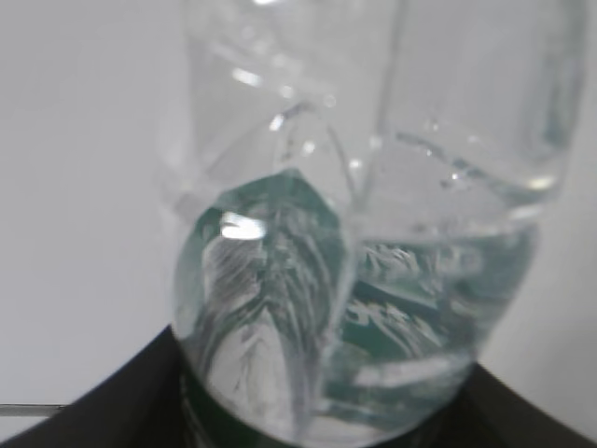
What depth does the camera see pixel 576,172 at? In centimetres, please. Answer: 24
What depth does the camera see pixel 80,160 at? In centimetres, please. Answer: 27
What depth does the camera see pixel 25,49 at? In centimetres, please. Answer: 25
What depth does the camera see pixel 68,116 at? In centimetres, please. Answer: 26
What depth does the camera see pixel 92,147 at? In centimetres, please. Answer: 27
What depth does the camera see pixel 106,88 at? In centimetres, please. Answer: 26
